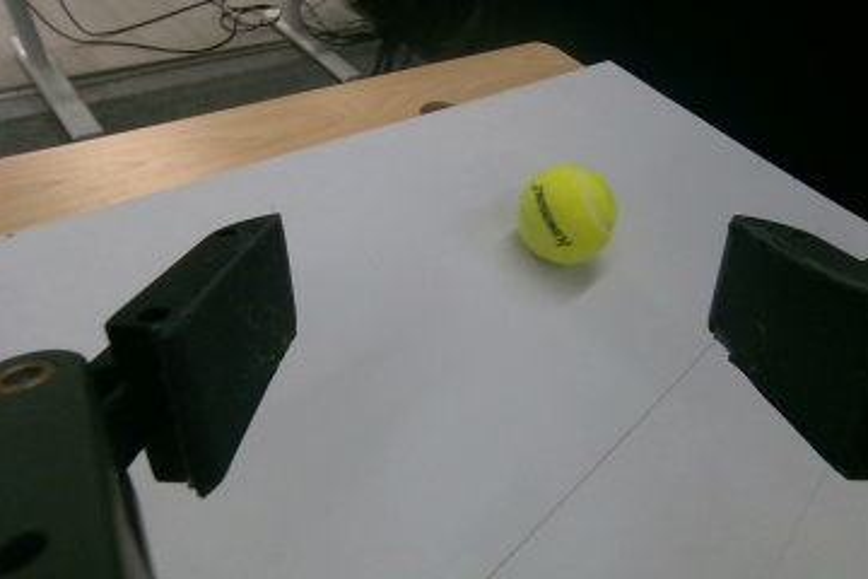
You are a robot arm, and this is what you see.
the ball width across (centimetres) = 6.0
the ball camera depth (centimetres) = 32.7
